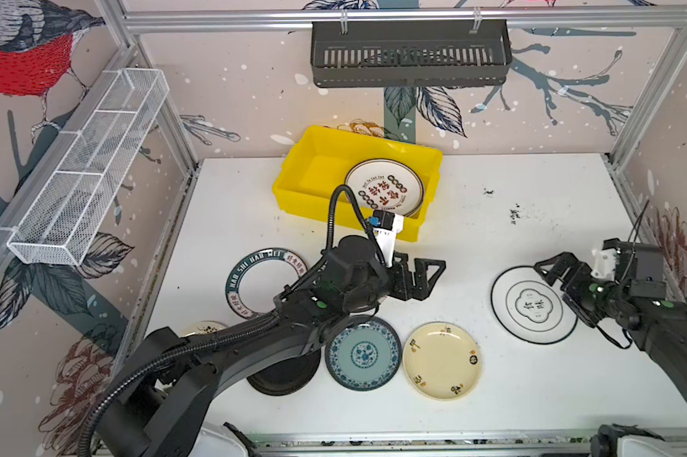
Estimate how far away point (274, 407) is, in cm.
83.0
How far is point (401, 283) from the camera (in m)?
0.730
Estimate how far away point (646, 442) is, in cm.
61.4
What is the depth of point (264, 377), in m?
0.852
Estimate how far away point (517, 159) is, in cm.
125.5
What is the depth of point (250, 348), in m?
0.511
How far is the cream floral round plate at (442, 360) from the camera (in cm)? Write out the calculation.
Physical size ≈ 14.3 cm
Edges: (414, 332), (469, 387)
Apparent size = √((469 − 414)² + (387 − 332)²) = 78 px
Focal length ≈ 450 px
Distance = focal length × physical size ÷ apparent size = 450 × 14.3 ÷ 78 = 82.5 cm
